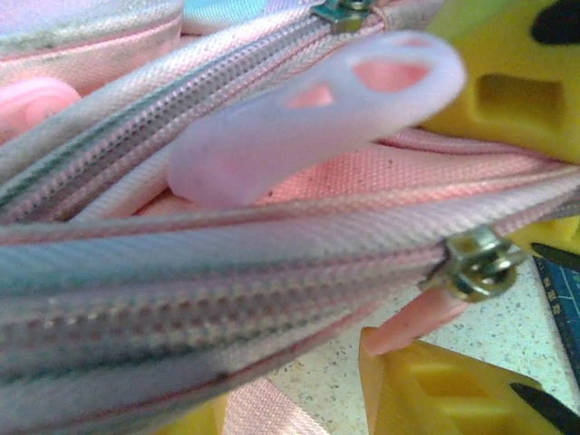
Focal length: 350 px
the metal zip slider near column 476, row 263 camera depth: 44 mm
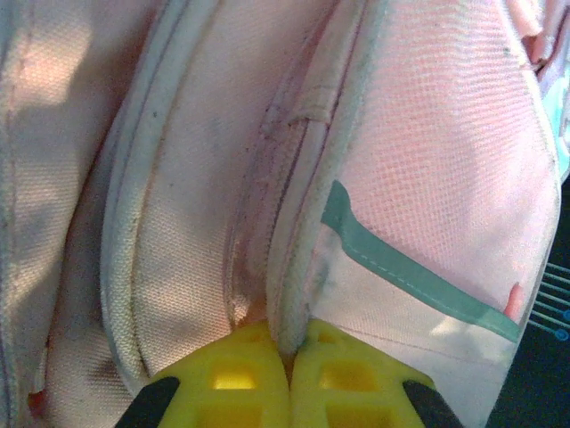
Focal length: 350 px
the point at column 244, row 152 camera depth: 90 mm
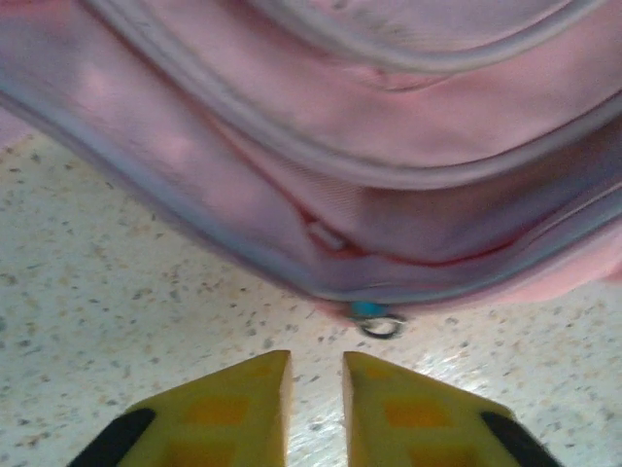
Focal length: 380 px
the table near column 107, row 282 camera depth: 124 mm
